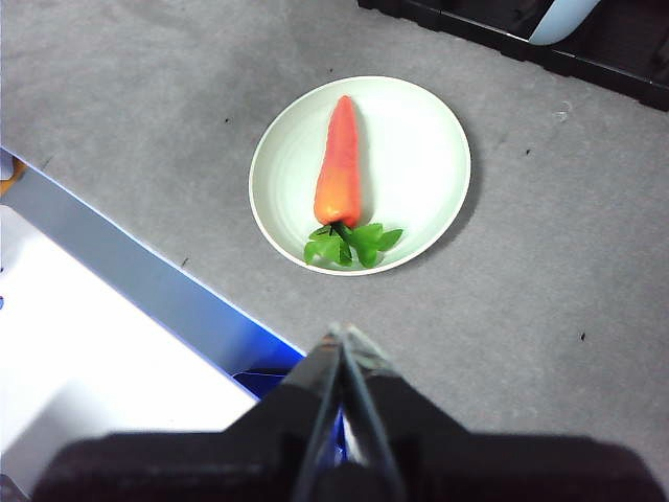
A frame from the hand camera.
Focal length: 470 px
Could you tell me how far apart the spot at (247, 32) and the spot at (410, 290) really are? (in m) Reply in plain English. 0.348 m
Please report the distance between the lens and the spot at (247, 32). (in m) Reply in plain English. 0.529 m from the camera.
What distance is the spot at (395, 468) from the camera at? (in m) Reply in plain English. Maybe 0.071 m.
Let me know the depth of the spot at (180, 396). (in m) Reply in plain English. Approximately 0.392 m.
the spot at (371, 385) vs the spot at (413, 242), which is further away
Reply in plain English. The spot at (413, 242) is deeper.
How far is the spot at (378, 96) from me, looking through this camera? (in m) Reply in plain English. Its depth is about 0.448 m.
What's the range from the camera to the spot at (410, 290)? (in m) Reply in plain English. I'd estimate 0.395 m.
